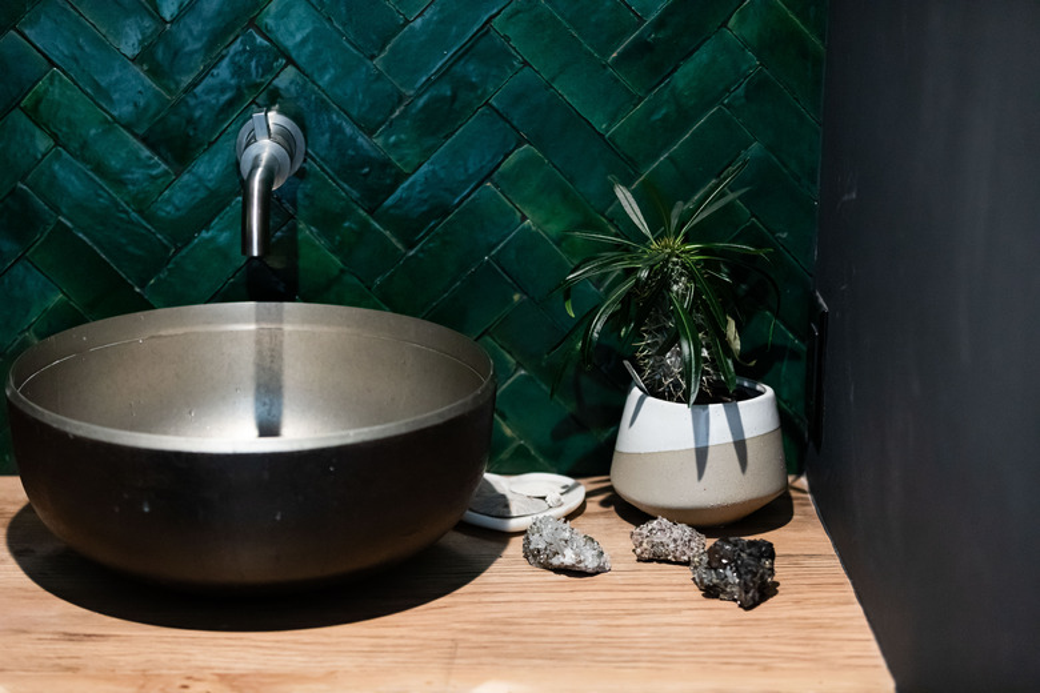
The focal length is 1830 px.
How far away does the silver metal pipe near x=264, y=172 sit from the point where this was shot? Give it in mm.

1464 mm

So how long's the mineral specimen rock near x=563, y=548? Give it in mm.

70 mm

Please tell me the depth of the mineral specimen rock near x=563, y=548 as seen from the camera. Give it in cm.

141.9 cm

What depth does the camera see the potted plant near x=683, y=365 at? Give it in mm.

1479 mm

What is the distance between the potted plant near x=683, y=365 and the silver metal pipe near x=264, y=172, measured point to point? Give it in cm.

37.1 cm

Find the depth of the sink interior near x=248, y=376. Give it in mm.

1530 mm

